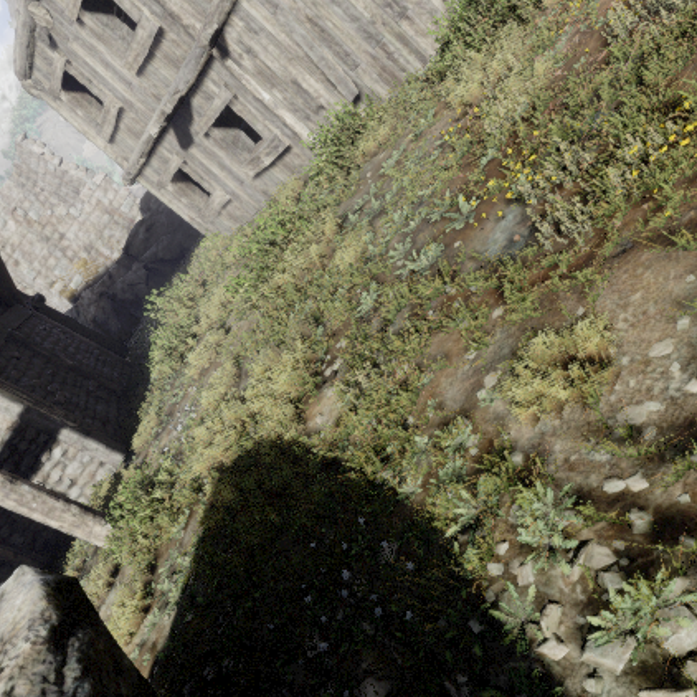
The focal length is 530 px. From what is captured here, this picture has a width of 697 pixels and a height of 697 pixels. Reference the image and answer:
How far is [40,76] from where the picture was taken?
10.6 metres

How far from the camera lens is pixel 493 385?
326 centimetres

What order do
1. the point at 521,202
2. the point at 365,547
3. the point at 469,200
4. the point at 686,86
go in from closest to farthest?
the point at 365,547 < the point at 686,86 < the point at 521,202 < the point at 469,200

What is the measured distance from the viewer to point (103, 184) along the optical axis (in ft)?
77.6

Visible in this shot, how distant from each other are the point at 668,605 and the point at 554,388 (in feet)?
3.59

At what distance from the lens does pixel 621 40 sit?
439 centimetres

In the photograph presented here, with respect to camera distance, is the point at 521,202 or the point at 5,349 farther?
the point at 5,349

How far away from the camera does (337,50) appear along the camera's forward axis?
7933 millimetres

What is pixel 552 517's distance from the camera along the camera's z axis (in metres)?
2.43

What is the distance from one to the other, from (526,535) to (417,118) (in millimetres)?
5842

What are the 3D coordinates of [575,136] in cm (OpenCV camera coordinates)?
(147, -139, 386)

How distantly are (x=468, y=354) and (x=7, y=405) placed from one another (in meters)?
7.97

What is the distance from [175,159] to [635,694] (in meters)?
11.5

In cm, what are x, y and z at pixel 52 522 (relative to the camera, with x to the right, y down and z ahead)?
(-409, 240, 665)

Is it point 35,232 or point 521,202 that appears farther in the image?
point 35,232

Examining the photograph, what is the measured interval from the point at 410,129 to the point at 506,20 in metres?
1.42

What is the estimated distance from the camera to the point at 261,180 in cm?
1077

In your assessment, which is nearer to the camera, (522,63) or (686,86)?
(686,86)

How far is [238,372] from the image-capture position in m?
6.74

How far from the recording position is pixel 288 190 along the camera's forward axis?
9650 millimetres

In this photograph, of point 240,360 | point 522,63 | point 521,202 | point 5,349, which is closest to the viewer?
point 521,202

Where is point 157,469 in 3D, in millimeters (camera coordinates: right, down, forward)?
(-2545, 1619, 6650)

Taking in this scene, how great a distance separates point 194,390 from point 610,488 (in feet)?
21.7
